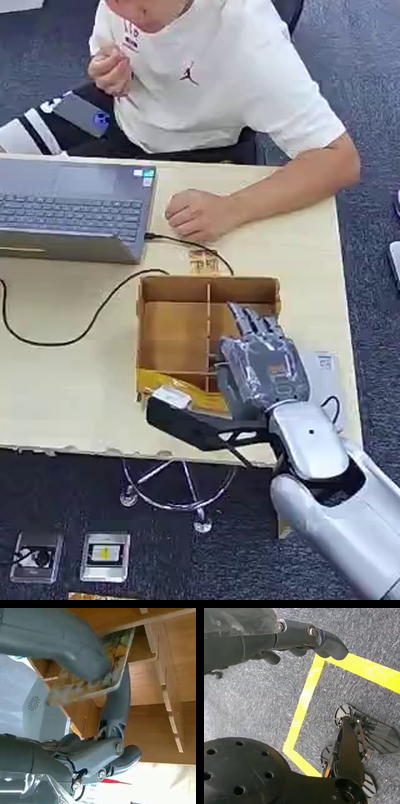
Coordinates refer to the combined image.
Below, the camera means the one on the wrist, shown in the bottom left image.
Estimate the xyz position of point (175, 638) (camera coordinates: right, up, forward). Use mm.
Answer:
(61, 53, 166)

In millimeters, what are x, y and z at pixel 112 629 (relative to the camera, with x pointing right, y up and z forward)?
(8, 45, 126)

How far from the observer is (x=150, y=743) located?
0.693 ft

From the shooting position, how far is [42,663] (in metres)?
0.180

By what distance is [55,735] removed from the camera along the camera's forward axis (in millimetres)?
1206

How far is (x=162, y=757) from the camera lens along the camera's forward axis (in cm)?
20.0

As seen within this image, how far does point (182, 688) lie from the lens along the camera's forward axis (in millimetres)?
202

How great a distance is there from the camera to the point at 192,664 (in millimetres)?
179

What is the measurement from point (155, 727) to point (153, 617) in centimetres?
12.6

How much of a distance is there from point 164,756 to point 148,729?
1.22 inches

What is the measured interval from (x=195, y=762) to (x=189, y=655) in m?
0.092

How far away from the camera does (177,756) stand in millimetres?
195

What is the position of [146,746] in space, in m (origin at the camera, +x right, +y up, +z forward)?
(0.048, -0.040, 0.212)

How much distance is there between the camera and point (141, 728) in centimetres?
22.3

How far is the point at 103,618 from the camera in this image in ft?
0.431
